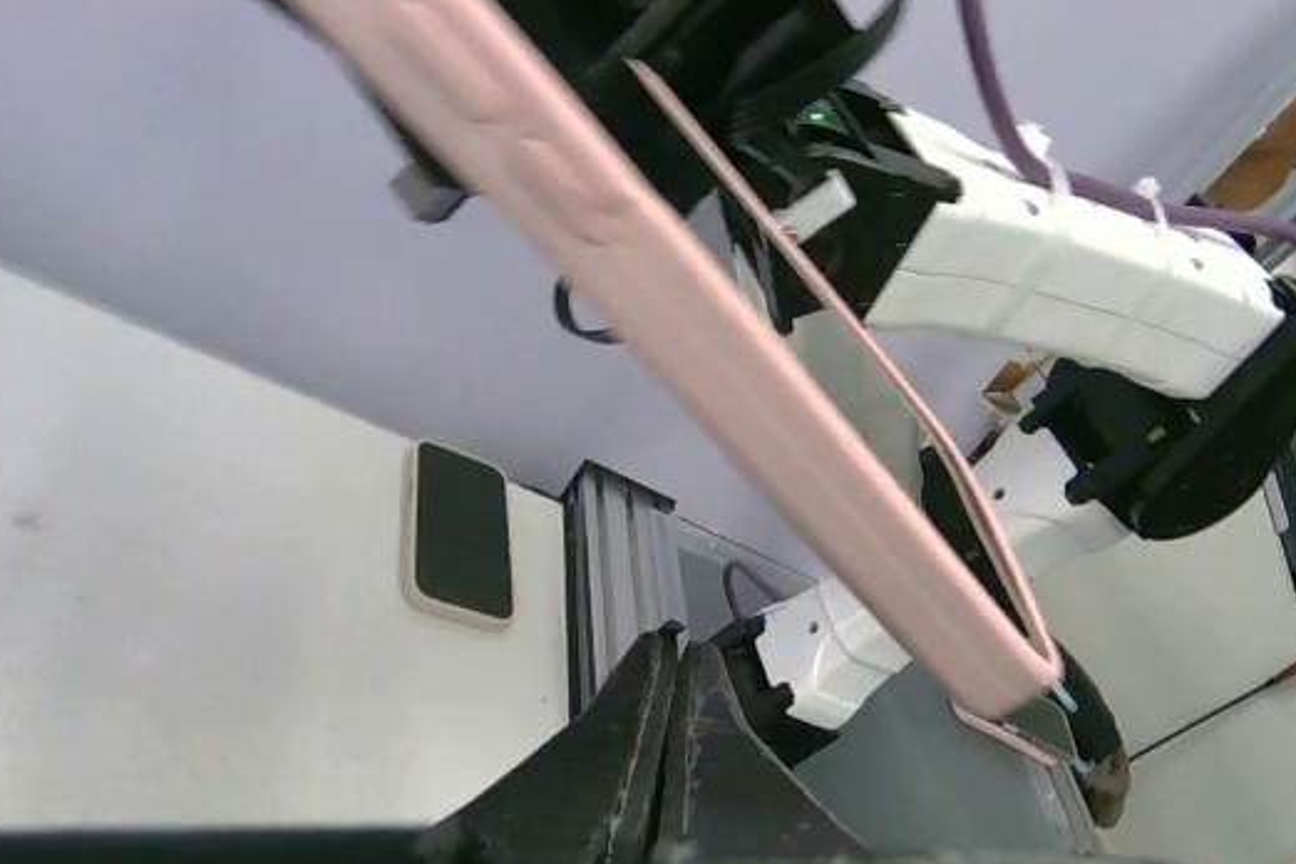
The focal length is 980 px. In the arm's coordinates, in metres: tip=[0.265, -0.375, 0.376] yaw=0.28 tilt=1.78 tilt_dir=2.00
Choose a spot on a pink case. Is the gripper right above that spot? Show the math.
Pink case: at (862, 537)
Spot straight below the gripper: below the picture
Error right in the picture: about -0.006 m
Error up in the picture: about -0.024 m (as if seen from straight overhead; perspective puts the point's pixel above the landing spot)
Picture right, in the arm's axes = (cos(yaw), sin(yaw)) = (cos(0.28), sin(0.28)) = (0.961, 0.276)
Picture up, in the arm's axes = (-sin(yaw), cos(yaw)) = (-0.276, 0.961)
Move = error right * picture right + error up * picture up = -0.006 * (0.961, 0.276) + (-0.024) * (-0.276, 0.961) = (0.001, -0.025) m
Target = tip + move = (0.265, -0.375) + (0.001, -0.025) = (0.266, -0.400) m
Length of the move = sqrt(0.001^2 + (-0.025)^2) = 0.025 m
Lined up (within 0.02 m)? 0.025 >= 0.02, so no
